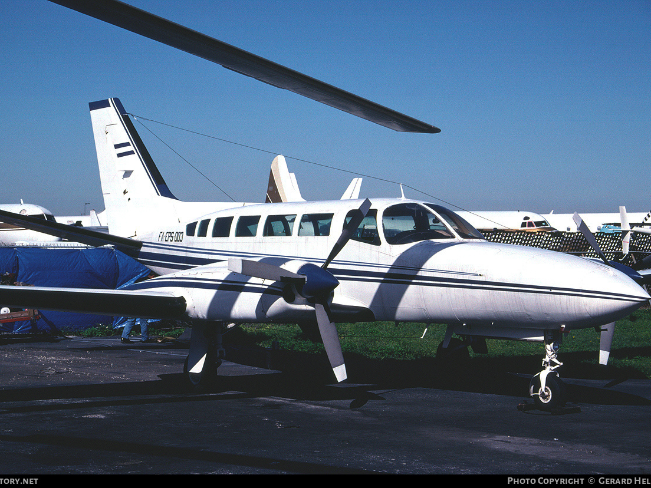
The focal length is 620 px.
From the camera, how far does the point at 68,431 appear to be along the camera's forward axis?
7907 mm

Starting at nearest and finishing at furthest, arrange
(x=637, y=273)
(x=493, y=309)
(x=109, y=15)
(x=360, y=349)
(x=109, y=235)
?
1. (x=109, y=15)
2. (x=493, y=309)
3. (x=637, y=273)
4. (x=109, y=235)
5. (x=360, y=349)

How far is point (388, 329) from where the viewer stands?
20398 mm

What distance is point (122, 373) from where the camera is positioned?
1278cm

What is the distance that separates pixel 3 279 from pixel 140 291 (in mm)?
9765

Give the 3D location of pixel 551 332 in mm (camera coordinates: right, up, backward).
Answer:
(3256, -1273, -9011)

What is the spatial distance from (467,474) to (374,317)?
179 inches

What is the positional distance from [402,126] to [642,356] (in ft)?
27.7

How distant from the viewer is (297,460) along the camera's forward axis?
6528 mm

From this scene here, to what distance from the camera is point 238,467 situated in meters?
6.26

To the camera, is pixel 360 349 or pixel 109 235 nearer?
pixel 109 235

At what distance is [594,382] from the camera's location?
1141 cm

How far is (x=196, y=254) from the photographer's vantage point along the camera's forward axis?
12.7m

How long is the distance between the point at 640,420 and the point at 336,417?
13.6 ft

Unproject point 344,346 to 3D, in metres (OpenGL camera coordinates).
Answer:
(0.51, -2.73, -16.62)

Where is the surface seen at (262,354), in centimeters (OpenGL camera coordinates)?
(-160, -279, -1569)

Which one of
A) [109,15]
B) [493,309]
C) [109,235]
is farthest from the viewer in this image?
[109,235]

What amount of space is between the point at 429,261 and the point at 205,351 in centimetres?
456

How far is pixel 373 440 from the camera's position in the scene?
24.6ft

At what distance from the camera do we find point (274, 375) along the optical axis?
1283cm

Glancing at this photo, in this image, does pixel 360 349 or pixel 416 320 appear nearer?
pixel 416 320

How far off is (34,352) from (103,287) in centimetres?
585

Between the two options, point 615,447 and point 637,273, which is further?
point 637,273
